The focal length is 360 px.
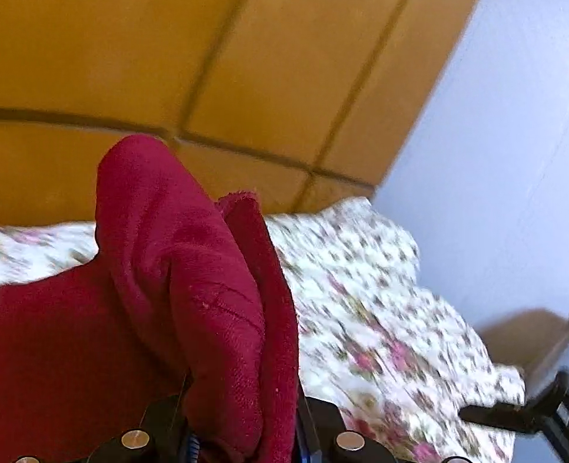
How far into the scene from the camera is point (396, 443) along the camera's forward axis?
41.1 cm

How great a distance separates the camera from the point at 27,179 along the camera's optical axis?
411mm

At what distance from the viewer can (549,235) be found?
90.0cm

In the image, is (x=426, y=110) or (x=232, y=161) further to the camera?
(x=426, y=110)

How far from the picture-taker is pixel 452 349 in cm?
74.5

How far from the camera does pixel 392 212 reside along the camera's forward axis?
1192 mm

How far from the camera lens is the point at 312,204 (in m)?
0.985

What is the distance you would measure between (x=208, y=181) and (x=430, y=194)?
2.514 ft

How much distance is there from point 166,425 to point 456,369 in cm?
75.2

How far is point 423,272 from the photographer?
1.144 meters

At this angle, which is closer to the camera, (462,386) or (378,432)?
(378,432)

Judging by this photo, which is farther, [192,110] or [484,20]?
[484,20]

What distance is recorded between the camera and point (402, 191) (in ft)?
3.839

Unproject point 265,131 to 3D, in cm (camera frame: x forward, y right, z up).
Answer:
(69.7, -3.5, 19.6)

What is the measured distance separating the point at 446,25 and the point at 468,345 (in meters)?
0.905

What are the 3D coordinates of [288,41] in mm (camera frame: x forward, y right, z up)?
(595, 16, 344)

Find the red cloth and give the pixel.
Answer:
(197, 303)

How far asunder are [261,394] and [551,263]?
1.168 m
